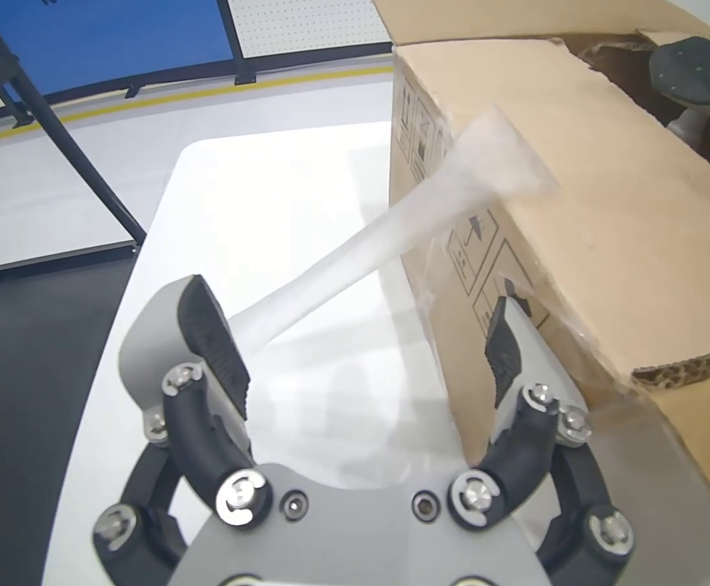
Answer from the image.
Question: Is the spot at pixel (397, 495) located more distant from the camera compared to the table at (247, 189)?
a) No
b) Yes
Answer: a) No

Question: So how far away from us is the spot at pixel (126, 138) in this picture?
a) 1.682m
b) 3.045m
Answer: a) 1.682m

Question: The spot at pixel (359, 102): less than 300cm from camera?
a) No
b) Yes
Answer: b) Yes

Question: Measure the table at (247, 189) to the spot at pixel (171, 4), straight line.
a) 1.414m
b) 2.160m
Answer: b) 2.160m

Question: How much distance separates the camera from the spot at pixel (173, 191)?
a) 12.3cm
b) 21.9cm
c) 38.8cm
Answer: c) 38.8cm

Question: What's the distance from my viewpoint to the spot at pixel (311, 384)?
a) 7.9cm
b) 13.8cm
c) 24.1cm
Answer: c) 24.1cm

